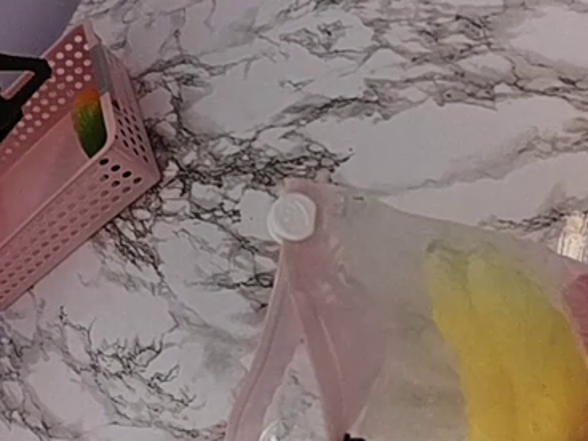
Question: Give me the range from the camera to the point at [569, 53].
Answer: 37.8 cm.

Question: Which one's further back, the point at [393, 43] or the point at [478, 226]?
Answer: The point at [393, 43].

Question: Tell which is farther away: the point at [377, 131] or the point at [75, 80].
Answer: The point at [75, 80].

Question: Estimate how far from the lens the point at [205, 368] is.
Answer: 42.9 cm.

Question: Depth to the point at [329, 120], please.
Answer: 45.8 cm.

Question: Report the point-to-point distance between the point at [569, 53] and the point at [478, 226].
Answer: 15.8 cm.

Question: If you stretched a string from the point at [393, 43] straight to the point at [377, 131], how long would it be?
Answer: 8.8 cm.

